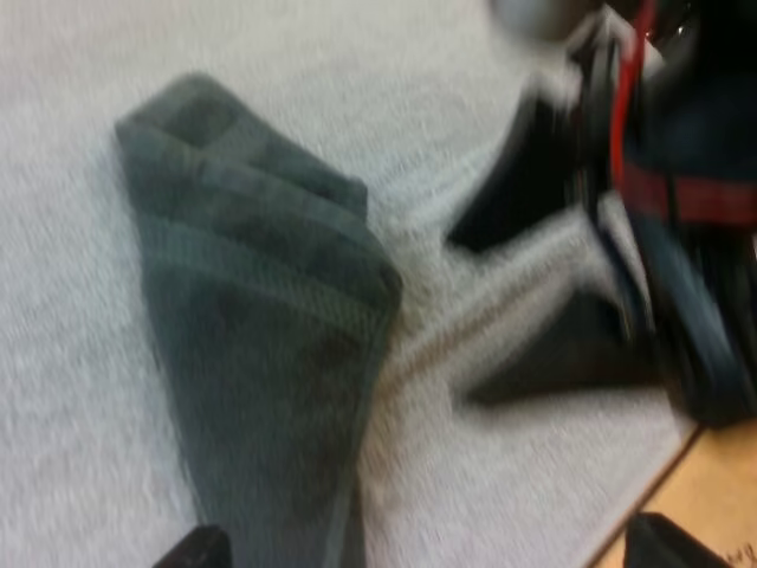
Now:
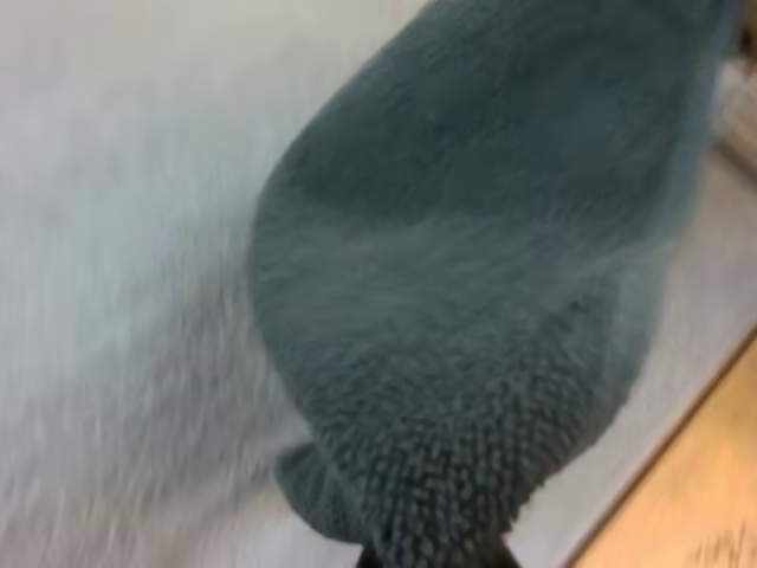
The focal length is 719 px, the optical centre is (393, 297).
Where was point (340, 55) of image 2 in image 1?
[390, 75]
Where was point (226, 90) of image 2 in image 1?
[292, 88]
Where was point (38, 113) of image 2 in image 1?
[127, 84]
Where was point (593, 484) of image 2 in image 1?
[629, 458]
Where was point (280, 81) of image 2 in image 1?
[339, 87]
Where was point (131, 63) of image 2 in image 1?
[211, 57]
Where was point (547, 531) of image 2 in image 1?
[587, 497]
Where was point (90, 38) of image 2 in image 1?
[176, 35]
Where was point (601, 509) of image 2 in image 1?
[638, 482]
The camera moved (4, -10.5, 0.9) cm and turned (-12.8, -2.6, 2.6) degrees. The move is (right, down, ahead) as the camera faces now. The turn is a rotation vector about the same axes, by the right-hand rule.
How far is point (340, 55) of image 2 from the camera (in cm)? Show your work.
Same point in image 1: (390, 75)
Lens distortion: small
Without the rotation = (390, 75) rotated by (12.8, 2.6, -2.6) degrees = (409, -118)
Parallax in y = -118 - 55 = -173 px
Pixels from centre = -118 - 297 = -415 px
Depth = (focal length · move down - pixels from centre · move ahead) / parallax = (719 · (-10.5) - (-415) · 0.9) / (-173) = (-7549.5 - (-373.5)) / (-173) = -7176 / (-173) = 41.5 cm
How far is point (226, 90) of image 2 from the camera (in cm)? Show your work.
Same point in image 1: (292, 88)
Lens distortion: small
Without the rotation = (292, 88) rotated by (12.8, 2.6, -2.6) degrees = (303, -95)
Parallax in y = -95 - 90 = -185 px
Pixels from centre = -95 - 297 = -392 px
Depth = (focal length · move down - pixels from centre · move ahead) / parallax = (719 · (-10.5) - (-392) · 0.9) / (-185) = (-7549.5 - (-352.8)) / (-185) = -7196.7 / (-185) = 38.9 cm
